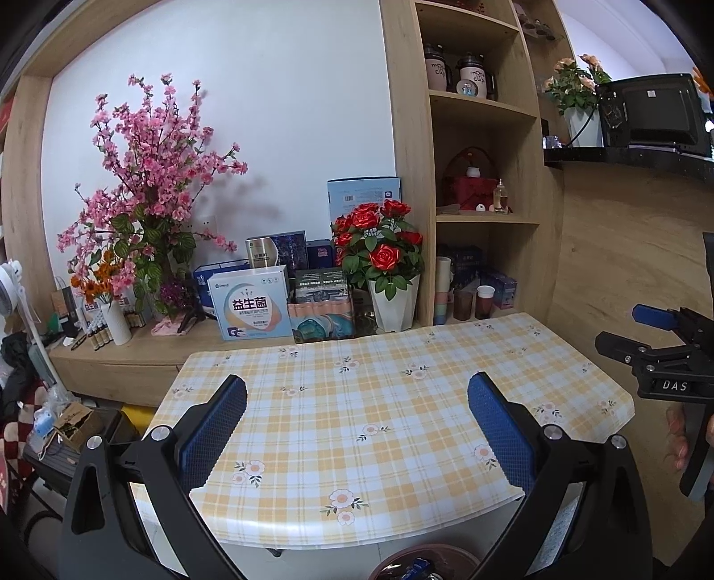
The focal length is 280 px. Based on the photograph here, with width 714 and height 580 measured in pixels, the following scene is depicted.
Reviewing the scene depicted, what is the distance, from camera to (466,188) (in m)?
0.905

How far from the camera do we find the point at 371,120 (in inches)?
36.78

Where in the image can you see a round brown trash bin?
[424,563]

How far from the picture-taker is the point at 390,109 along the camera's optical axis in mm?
920

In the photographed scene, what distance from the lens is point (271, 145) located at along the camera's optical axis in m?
0.939

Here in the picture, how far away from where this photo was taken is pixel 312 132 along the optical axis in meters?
0.934

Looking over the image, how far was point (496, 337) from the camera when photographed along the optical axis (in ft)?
2.522

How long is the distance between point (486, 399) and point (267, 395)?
0.608 m

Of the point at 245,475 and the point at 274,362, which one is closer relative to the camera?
the point at 245,475

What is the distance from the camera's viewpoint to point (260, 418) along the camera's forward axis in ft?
1.760

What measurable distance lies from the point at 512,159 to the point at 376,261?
27.50 inches

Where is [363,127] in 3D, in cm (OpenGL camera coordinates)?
(3.5, 67.0, -94.5)

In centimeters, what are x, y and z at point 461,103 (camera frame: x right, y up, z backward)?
(32.3, 58.8, -63.8)

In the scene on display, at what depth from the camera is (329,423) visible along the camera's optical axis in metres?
0.525

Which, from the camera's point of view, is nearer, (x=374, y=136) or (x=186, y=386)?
(x=186, y=386)

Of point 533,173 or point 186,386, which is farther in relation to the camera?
point 533,173

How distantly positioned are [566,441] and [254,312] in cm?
91.8

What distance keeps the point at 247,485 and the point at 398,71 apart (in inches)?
49.46
